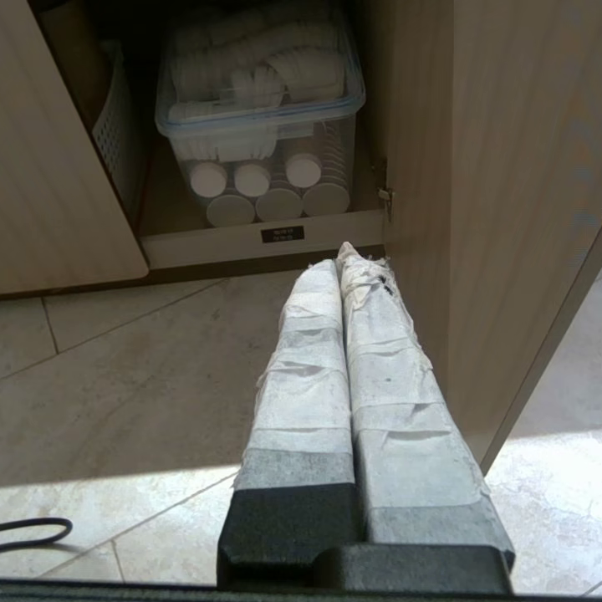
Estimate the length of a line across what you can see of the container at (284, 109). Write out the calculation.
Physical span ≈ 29.2 cm
Edges: (156, 124), (363, 100)
Span in pixels = sqrt((363 - 156)^2 + (124 - 100)^2) = 208 px
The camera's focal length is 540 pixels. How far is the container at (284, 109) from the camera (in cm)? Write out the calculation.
Distance from the camera = focal length * physical span / span in pixels = 540 * 29.2 / 208 = 75.8 cm
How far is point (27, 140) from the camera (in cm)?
68.8
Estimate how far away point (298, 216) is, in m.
0.886
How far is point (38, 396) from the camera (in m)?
0.853
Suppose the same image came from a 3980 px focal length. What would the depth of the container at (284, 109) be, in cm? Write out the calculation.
Distance from the camera = focal length * physical span / span in pixels = 3980 * 29.2 / 208 = 558.7 cm
